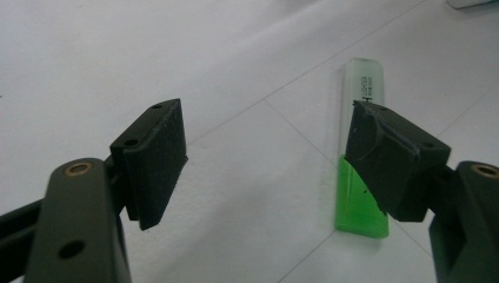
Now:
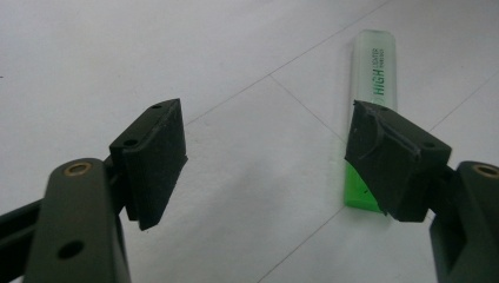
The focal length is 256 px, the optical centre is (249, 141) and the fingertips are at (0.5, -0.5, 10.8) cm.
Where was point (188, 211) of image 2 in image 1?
[183, 234]
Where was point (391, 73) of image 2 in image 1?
[379, 100]
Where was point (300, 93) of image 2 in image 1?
[293, 118]
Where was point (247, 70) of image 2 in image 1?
[243, 94]
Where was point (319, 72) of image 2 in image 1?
[311, 97]
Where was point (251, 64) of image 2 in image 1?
[246, 88]
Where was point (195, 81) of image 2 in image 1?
[193, 104]
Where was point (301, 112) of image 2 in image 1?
[294, 136]
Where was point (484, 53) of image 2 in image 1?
[465, 83]
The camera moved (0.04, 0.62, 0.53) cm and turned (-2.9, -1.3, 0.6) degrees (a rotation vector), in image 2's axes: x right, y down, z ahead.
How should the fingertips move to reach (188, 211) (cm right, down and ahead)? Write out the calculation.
Same point in image 1: (183, 234)
Lens distortion: small
With the camera's turn undone = (183, 234) rotated by (2.9, 1.3, -0.6) degrees = (191, 220)
Parallax in y = 220 − 211 = 9 px, too small to triangulate
Depth ≈ 13.0 cm
Right of the camera = (x − centre x) × depth / focal length = (188 − 249) × 13.0 / 256 = -3.1 cm
Down from the camera = (y − centre y) × depth / focal length = (211 − 141) × 13.0 / 256 = 3.6 cm
Offset = (right, down, depth) − fingertips = (-3.1, 3.6, 13.0) − (0.5, -0.5, 10.8) = (-3.6, 4.1, 2.2) cm
If I closed now, would that point be between the fingertips? no
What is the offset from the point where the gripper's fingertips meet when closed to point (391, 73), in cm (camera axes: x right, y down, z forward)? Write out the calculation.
Same point in image 1: (379, 100)
Lens distortion: small
With the camera's turn undone = (379, 100) rotated by (2.9, 1.3, -0.6) degrees = (387, 85)
Parallax in y = 85 − 73 = 12 px
Pixels from centre = 85 − 141 = -56 px
Depth = (focal length × move down − pixels from centre × move ahead) / parallax = (256 × 0.62 − (-56) × 0.53) / 12 = (158.72 − (-29.68)) / 12 = 188.4 / 12 = 15.7 cm
Right of the camera = (x − centre x) × depth / focal length = (391 − 249) × 15.7 / 256 = 8.7 cm
Down from the camera = (y − centre y) × depth / focal length = (73 − 141) × 15.7 / 256 = -4.2 cm
Offset = (right, down, depth) − fingertips = (8.7, -4.2, 15.7) − (0.5, -0.5, 10.8) = (8.2, -3.7, 4.9) cm
If I closed now, would that point be between the fingertips? no
